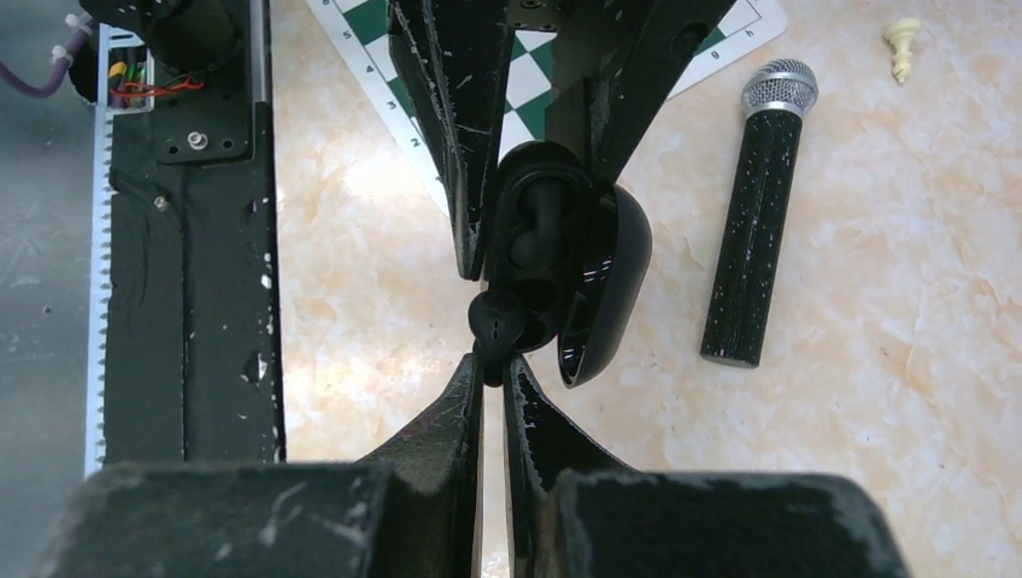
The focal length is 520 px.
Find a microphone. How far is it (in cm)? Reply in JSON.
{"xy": [779, 93], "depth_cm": 37.0}
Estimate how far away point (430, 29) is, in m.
0.11
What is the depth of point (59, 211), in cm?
38.2
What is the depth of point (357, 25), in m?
0.42
